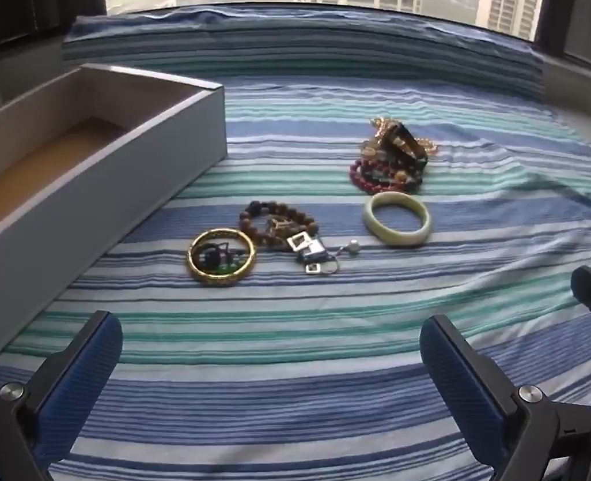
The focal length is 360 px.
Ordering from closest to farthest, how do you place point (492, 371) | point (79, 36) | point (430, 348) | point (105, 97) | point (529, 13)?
point (492, 371) → point (430, 348) → point (105, 97) → point (79, 36) → point (529, 13)

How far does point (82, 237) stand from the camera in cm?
28.7

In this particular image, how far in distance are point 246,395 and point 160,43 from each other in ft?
2.20

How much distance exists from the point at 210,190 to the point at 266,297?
16.0 cm

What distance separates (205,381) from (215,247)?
0.13 m

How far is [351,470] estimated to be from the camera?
200 millimetres

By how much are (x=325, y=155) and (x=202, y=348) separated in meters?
0.29

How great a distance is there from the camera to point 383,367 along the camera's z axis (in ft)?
0.83

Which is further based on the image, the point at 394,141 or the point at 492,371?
the point at 394,141

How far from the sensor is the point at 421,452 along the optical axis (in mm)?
205

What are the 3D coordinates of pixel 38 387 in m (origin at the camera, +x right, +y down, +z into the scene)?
(-0.061, 0.037, 0.064)

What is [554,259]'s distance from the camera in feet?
1.05

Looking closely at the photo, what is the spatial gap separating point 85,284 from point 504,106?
0.76 metres

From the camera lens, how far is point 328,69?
670 mm

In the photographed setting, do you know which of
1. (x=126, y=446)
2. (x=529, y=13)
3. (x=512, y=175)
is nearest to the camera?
(x=126, y=446)

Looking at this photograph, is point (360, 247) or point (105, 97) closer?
point (360, 247)

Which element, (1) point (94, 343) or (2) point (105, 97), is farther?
(2) point (105, 97)

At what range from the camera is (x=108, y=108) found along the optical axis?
1.607 feet

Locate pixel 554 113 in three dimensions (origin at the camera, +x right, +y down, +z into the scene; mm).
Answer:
(591, -267, 604)

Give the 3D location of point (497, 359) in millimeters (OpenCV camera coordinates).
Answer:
(169, 101, 251)

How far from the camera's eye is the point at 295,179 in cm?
41.0

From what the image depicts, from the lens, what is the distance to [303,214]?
360 millimetres

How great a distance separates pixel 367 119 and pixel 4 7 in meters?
0.98
